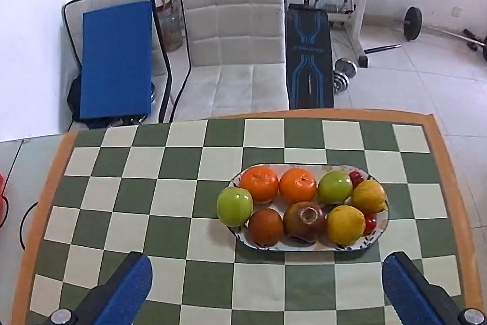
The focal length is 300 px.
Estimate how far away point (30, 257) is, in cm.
44.3
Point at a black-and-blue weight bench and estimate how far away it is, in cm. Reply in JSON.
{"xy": [309, 58], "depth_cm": 162.0}
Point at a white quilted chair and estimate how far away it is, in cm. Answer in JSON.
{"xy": [232, 34], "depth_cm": 108.0}
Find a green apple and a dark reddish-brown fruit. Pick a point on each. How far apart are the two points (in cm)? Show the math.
Green apple: at (334, 187), depth ≈ 46.9 cm
Dark reddish-brown fruit: at (265, 226), depth ≈ 42.9 cm
Offset in the image plane ≈ 12.3 cm
Depth offset = 46.9 − 42.9 = 4.0 cm
Distance = √(offset in the image plane² + depth offset²) = √(12.3² + 4.0²) = 12.9 cm
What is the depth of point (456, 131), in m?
1.544
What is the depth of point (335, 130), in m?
0.600
